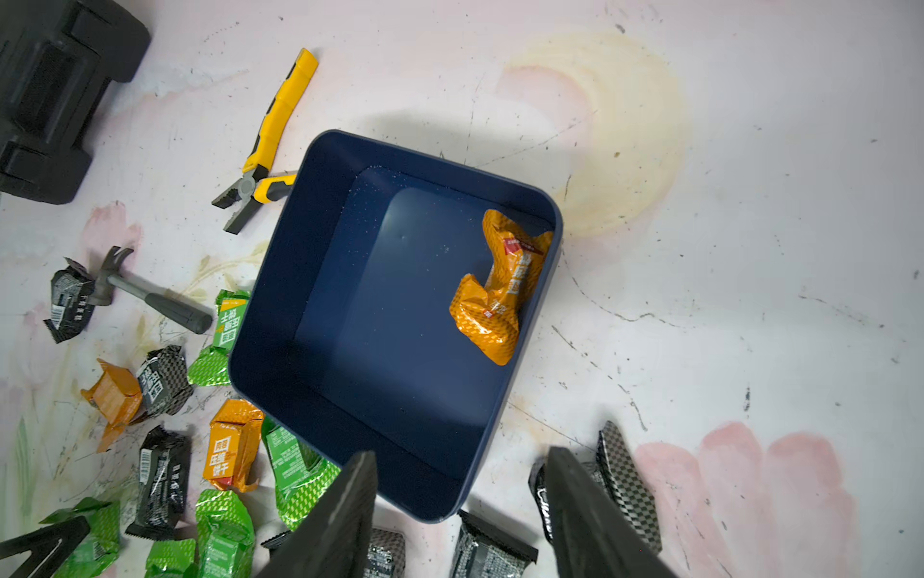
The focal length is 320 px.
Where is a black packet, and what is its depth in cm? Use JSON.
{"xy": [165, 448], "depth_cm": 29.1}
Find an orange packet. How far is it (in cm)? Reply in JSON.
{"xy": [482, 309], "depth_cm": 20.8}
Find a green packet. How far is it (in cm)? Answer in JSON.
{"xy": [210, 366], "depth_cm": 27.9}
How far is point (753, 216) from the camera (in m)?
0.200
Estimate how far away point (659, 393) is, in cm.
20.2
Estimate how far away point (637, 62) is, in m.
0.231
